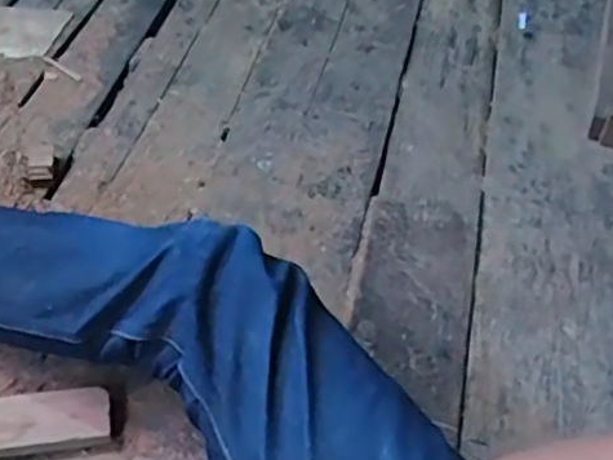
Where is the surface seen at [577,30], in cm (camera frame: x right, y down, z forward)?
(38.2, -28.2, 110.0)

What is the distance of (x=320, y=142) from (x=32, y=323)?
1.409 ft

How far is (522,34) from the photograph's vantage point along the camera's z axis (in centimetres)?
108.7

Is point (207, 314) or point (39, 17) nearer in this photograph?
point (207, 314)

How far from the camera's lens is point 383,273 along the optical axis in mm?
814

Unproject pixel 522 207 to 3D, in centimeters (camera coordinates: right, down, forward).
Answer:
(24.4, -2.6, 89.1)

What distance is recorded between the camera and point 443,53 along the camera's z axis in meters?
1.082

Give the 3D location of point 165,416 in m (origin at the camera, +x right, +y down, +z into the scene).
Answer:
(-0.128, 0.169, 0.705)

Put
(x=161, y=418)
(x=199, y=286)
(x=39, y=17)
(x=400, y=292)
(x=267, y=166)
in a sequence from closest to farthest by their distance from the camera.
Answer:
(x=199, y=286) → (x=161, y=418) → (x=400, y=292) → (x=267, y=166) → (x=39, y=17)

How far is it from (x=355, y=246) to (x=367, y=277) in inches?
1.78

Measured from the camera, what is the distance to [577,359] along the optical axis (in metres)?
0.768

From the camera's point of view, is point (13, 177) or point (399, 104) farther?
point (399, 104)

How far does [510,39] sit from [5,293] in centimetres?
77.5

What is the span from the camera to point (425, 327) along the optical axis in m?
0.778

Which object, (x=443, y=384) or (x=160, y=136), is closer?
(x=443, y=384)

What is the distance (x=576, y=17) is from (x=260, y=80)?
0.479 meters

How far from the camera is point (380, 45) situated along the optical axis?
3.482 ft

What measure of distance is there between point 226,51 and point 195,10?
0.092 meters

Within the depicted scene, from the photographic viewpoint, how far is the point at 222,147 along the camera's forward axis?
36.73 inches

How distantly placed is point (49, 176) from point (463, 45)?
59.7cm

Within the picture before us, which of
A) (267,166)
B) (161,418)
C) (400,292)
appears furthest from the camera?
(267,166)

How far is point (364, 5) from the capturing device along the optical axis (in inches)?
44.48

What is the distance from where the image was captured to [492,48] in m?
1.100
